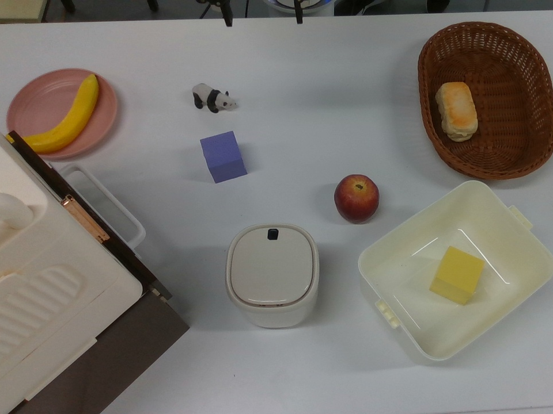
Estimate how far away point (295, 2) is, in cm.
63.8
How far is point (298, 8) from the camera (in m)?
0.649
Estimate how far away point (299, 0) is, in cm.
63.7
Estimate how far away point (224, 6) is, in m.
0.644
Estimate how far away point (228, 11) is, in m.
0.660
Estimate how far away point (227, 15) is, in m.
0.659
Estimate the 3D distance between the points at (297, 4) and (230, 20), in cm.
9.4
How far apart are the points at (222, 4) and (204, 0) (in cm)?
2.1
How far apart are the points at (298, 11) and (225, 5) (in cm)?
9.1
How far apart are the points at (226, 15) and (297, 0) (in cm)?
9.6
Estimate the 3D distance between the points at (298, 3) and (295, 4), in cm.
0.6
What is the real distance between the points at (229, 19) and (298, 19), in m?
0.089
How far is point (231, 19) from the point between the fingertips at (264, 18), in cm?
4.3
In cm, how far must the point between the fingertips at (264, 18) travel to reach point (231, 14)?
4.4
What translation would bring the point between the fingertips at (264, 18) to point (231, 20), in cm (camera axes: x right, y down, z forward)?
-4.3, 0.5, -0.6
